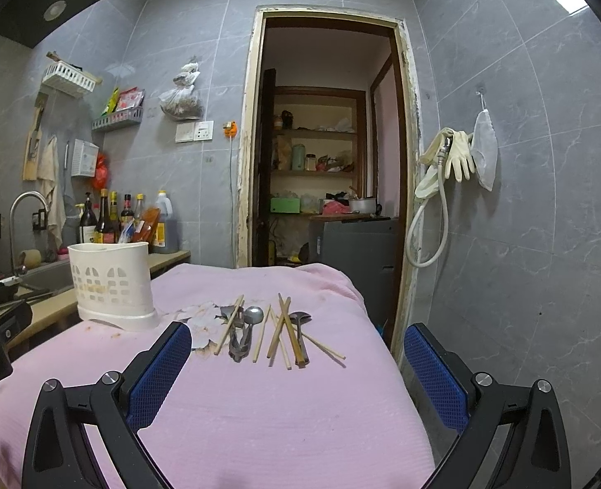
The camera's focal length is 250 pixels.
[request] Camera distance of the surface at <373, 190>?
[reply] 210.2 cm
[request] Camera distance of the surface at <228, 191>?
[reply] 97.8 cm
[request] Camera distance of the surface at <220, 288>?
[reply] 53.7 cm
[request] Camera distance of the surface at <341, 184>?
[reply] 230.3 cm
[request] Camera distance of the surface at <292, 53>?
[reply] 180.3 cm
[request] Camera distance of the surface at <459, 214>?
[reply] 84.1 cm
